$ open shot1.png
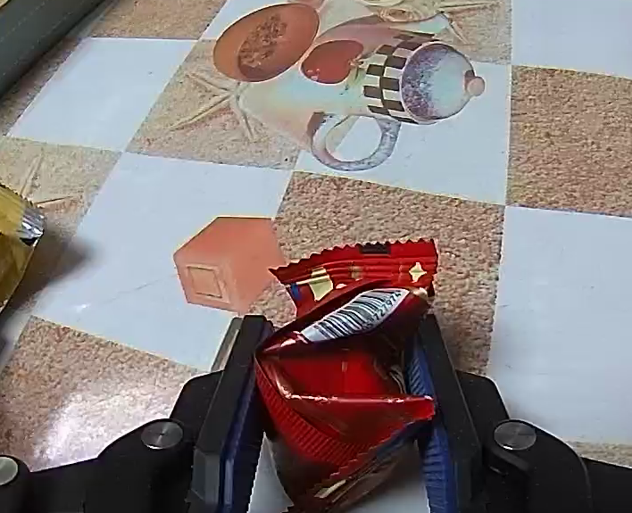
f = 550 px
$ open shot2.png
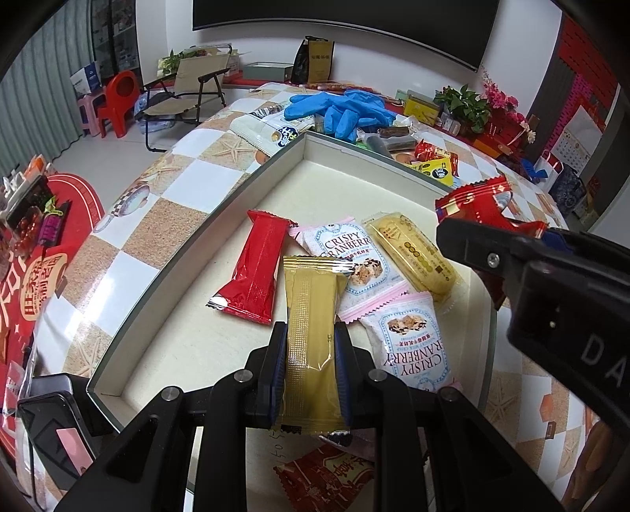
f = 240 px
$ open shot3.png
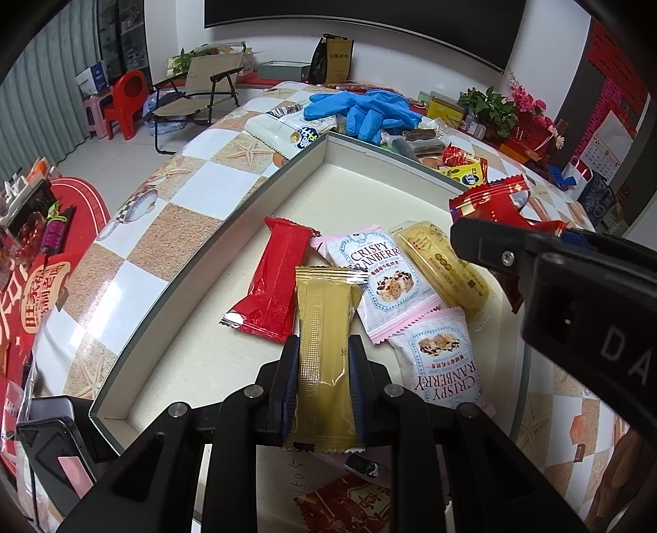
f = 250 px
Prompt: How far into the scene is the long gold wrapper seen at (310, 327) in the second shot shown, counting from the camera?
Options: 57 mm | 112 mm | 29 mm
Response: 112 mm

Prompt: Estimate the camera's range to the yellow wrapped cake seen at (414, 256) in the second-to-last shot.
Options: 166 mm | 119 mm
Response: 166 mm

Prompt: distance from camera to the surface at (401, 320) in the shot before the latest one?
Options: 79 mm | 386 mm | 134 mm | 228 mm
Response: 134 mm

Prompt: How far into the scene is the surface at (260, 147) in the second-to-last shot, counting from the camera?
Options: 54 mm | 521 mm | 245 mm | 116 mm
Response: 245 mm

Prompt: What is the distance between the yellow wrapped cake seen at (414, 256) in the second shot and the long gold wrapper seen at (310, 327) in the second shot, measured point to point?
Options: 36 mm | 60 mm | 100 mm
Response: 100 mm

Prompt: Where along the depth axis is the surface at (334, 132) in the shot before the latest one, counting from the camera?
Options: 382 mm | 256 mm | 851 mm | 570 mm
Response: 256 mm

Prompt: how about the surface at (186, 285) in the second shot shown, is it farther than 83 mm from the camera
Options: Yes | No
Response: Yes

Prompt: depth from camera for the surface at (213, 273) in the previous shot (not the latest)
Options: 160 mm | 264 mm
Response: 160 mm

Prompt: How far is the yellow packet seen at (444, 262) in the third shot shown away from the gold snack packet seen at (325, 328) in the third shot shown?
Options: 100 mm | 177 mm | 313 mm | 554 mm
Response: 100 mm

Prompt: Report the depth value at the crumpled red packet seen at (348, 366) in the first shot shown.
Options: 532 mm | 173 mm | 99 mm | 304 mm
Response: 99 mm

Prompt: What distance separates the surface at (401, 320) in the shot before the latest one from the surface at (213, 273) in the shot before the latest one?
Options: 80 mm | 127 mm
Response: 127 mm

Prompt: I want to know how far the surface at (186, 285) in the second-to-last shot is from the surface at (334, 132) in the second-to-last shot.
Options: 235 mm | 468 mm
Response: 235 mm

